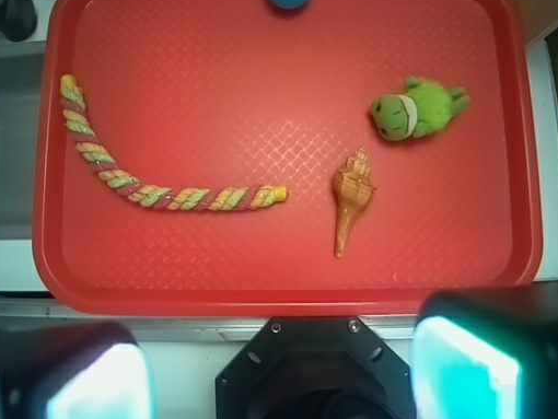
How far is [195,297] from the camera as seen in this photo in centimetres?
28.0

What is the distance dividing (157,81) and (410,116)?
8.17 inches

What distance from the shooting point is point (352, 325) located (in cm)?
26.8

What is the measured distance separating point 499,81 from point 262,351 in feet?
0.995

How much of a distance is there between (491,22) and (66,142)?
0.385 metres

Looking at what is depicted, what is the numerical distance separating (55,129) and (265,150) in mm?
171

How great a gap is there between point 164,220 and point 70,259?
8.3 cm

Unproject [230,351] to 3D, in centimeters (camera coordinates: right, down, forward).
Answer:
(-3.9, 11.3, 28.5)

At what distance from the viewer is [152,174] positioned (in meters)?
0.295

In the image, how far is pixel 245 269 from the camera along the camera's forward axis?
28.8 cm

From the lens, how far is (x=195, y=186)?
29.4 centimetres

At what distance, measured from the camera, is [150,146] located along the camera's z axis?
11.70 inches

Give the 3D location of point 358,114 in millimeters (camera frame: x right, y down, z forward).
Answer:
(66, -80, 300)

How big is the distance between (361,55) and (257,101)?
9.8 cm

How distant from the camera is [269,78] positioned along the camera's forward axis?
0.996ft

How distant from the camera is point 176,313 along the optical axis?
0.274m

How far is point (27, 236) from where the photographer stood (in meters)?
0.296

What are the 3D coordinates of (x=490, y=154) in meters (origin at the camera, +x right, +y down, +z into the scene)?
(0.179, -0.047, 0.297)
